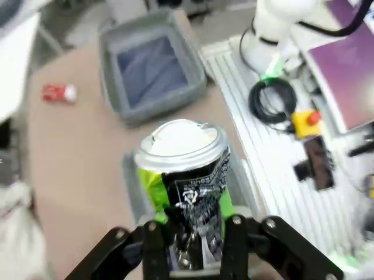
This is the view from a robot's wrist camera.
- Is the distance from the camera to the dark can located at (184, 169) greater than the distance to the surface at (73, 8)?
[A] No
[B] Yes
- [A]
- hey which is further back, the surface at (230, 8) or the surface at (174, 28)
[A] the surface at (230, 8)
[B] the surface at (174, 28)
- [A]
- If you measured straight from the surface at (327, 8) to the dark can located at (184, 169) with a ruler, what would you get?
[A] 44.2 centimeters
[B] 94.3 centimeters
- [B]
